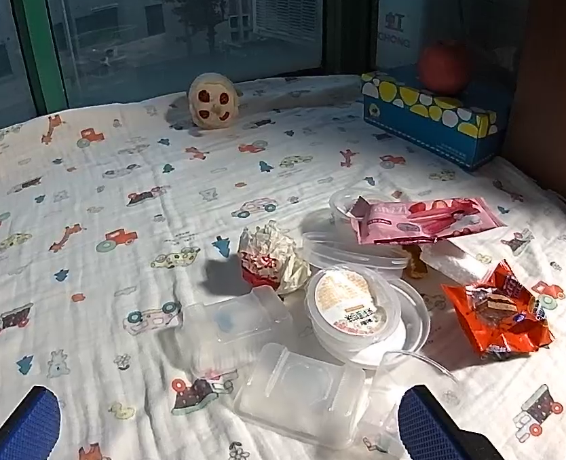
Estimate depth: the orange snack wrapper at (x=497, y=313). I need it in mm.
approximately 291 millimeters
How much distance separates the camera from the crumpled paper wrapper at (x=269, y=256)? I need it in mm.
approximately 331 millimeters
I'd like to know the distance between the blue tissue box at (x=429, y=116) and the small round toy at (x=214, y=100). I need it in mm.
approximately 317 millimeters
From where the camera stands, is the printed cloth at (x=64, y=285) or the round lidded cup at (x=354, y=309) closer?
the round lidded cup
Find the distance between the red apple at (x=442, y=65) and the orange snack wrapper at (x=497, y=313). I need it in mm.
approximately 381 millimeters
